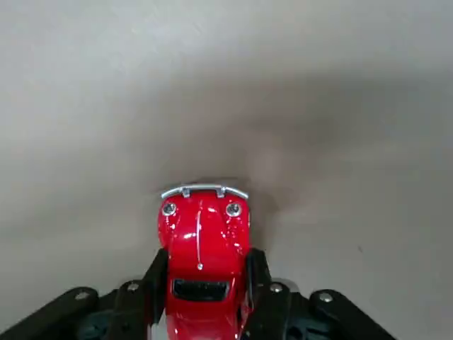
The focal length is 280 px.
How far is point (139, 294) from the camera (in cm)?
10.3
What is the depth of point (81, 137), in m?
0.148
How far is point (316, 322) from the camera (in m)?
0.095
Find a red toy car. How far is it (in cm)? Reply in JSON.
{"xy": [203, 217], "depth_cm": 13.0}
